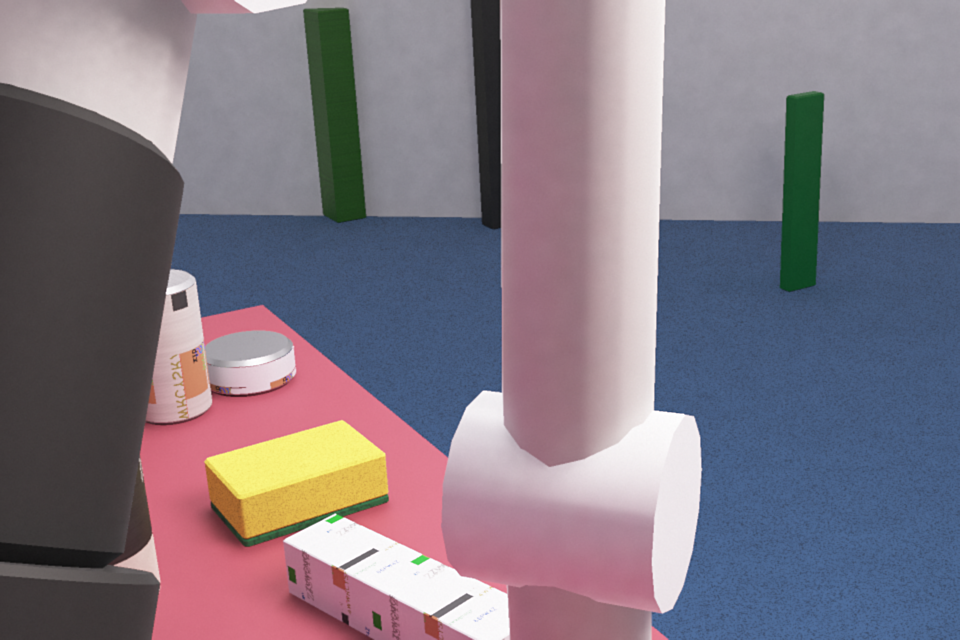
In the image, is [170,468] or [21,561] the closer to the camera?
[21,561]

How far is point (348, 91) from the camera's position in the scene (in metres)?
3.831

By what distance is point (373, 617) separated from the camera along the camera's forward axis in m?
0.741

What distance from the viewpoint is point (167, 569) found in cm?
83.8

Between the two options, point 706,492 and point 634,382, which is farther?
point 706,492

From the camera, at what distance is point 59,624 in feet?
0.609

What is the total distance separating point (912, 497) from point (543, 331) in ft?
5.885

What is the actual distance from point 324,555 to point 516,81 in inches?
15.73

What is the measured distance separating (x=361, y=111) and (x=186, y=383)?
115.26 inches

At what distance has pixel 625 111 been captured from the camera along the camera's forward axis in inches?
18.03

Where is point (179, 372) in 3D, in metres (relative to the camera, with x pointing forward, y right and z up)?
(1.046, -0.255, -0.044)

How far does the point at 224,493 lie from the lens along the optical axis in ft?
2.866

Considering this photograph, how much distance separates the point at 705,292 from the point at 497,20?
3.459 ft

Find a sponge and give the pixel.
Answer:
(296,482)

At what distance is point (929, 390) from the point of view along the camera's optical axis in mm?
2508

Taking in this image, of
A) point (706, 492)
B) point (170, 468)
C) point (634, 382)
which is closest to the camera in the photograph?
point (634, 382)

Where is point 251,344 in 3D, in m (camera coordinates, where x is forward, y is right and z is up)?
(1.137, -0.210, -0.023)

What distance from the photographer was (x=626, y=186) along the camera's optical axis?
0.466m
